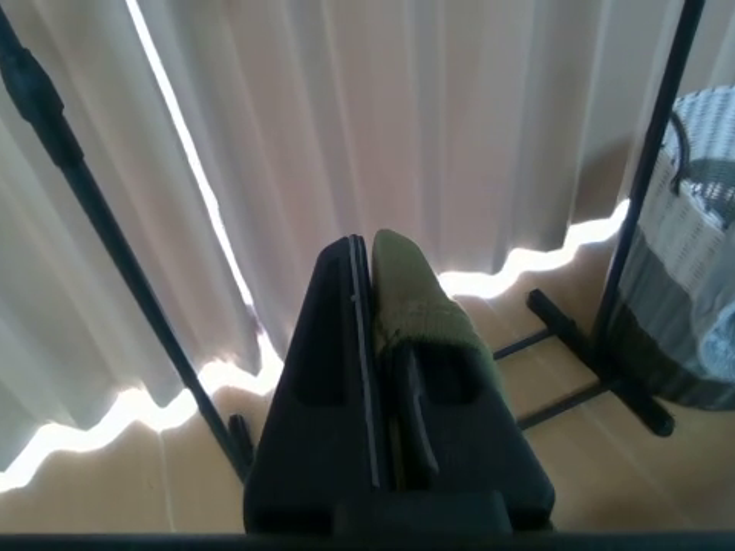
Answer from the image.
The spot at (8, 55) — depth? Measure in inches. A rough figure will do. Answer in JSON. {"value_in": 12}
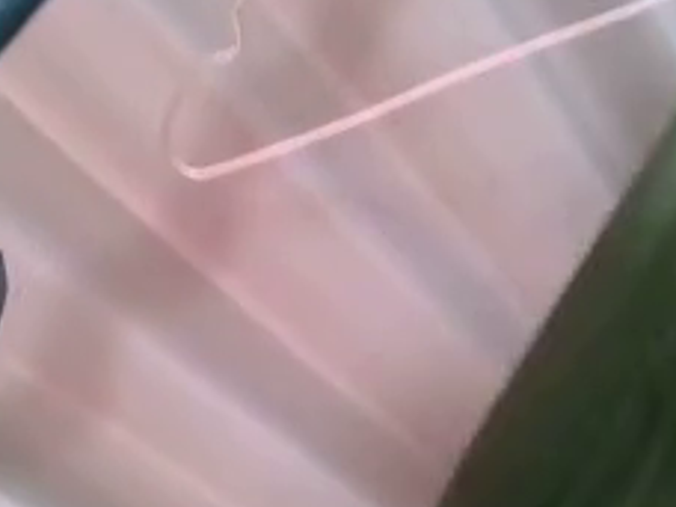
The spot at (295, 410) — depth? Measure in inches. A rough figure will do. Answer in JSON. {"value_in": 33}
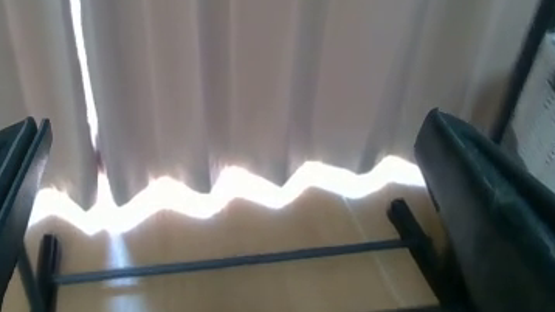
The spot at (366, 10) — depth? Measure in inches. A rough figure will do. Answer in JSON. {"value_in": 37}
